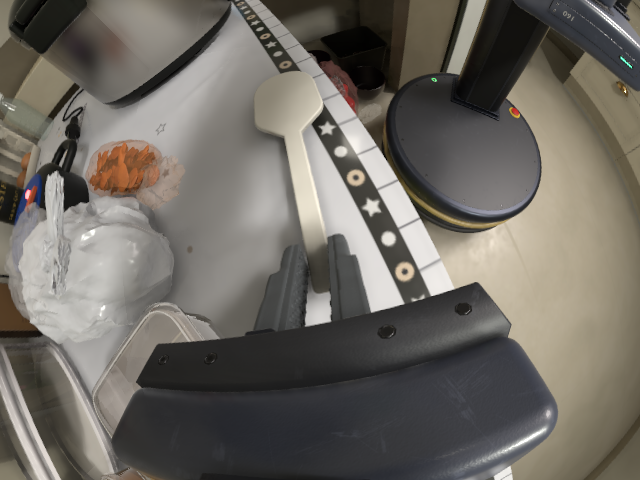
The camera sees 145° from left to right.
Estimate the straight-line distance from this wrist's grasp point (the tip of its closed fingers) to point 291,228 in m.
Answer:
0.04

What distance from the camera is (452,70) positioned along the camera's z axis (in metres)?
0.89

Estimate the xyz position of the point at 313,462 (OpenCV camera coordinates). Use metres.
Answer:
(-0.001, 0.039, 0.032)

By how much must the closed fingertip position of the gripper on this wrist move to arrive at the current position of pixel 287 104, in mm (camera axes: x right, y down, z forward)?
(-26, -121, 33)

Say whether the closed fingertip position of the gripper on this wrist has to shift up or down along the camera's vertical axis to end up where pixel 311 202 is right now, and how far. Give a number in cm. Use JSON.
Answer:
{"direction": "up", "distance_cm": 3.3}

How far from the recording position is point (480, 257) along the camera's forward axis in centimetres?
82.1

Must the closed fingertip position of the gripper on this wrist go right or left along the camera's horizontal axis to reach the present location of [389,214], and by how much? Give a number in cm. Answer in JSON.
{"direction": "right", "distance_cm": 5.2}

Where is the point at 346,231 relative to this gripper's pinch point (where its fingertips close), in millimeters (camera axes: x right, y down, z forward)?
(20, -15, 24)

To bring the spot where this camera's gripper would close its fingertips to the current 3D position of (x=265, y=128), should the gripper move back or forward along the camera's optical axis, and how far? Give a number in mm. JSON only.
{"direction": "forward", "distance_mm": 31}

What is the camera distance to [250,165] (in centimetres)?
20.2

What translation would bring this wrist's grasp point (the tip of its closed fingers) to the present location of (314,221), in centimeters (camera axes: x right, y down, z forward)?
(-0.2, -2.0, 0.5)

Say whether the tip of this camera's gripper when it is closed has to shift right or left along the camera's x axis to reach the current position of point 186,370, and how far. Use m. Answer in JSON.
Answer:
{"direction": "left", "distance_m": 0.038}

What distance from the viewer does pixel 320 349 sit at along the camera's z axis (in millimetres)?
59

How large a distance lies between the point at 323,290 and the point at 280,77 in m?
0.19

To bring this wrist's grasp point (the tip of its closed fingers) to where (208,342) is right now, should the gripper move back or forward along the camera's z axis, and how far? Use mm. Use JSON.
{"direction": "back", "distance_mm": 85}

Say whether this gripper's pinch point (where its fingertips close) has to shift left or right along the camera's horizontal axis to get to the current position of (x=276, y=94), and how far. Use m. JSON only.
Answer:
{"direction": "left", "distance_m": 0.037}

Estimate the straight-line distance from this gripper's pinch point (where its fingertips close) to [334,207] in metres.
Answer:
0.04

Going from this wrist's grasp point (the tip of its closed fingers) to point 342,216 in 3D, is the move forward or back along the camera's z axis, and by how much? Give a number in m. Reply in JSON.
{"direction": "forward", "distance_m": 0.027}
